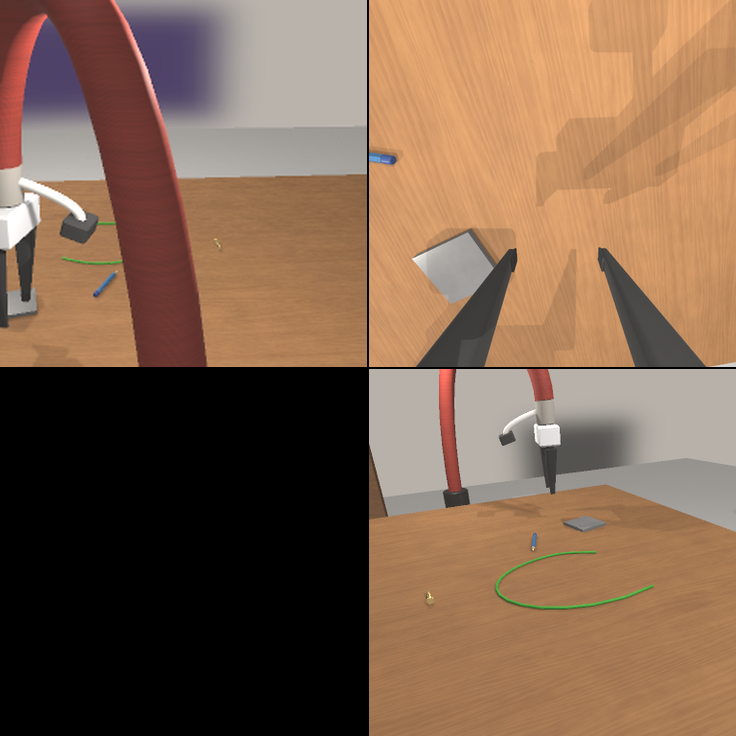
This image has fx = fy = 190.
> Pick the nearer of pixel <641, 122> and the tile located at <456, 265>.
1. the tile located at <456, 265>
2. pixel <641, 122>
2.
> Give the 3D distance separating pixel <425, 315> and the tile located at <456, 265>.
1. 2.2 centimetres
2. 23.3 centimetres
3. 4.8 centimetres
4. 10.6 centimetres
4.
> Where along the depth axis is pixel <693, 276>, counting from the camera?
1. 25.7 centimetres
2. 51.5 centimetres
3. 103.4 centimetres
1.
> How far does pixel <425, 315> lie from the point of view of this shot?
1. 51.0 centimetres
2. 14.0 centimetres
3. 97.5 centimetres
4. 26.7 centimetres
4.
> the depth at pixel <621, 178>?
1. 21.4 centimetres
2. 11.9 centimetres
1.
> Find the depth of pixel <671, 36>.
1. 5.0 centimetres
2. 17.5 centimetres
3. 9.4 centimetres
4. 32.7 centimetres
2.
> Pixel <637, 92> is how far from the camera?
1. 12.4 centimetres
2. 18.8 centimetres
2.
